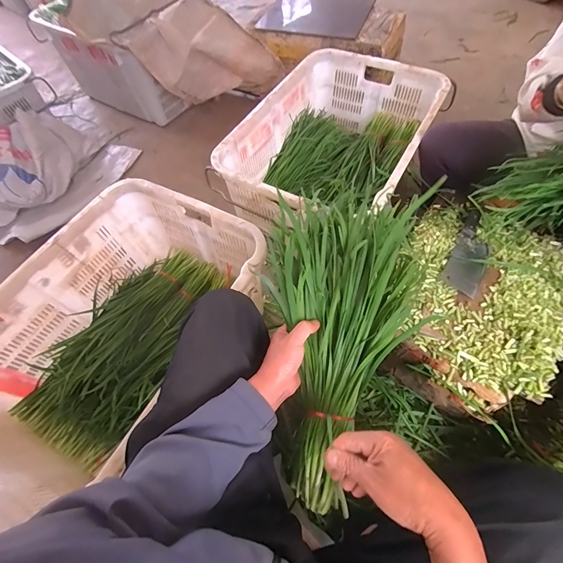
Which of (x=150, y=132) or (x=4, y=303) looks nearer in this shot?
(x=4, y=303)

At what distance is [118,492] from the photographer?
13.77 inches

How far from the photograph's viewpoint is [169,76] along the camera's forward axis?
1353 mm

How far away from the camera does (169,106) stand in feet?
4.986

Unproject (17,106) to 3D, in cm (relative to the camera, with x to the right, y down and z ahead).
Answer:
(-92.4, -61.3, 110.7)

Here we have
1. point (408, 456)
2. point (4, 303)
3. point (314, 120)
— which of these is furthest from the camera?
point (314, 120)

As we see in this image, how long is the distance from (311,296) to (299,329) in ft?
0.195

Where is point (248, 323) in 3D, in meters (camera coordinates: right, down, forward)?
(-0.053, 0.067, 0.506)

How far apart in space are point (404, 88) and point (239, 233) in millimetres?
824

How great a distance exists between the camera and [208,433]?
0.418m

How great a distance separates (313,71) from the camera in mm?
1128

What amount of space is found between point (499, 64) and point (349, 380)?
2.092m

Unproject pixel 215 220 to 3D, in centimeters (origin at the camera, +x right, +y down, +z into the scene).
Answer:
(-16.0, -14.7, 76.7)

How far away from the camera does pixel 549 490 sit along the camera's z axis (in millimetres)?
361

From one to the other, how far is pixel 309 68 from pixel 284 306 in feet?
3.191

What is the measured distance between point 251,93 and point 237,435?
1723 millimetres

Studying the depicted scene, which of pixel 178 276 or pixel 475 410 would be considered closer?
pixel 475 410

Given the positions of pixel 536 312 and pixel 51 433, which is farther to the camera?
pixel 51 433

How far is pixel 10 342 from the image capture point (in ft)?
2.392

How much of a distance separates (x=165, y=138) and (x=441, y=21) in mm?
1871

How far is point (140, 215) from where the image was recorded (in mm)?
918

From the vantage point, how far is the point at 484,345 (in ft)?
2.066

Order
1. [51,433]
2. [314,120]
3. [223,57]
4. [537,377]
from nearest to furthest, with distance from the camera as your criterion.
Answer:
[537,377] < [51,433] < [314,120] < [223,57]
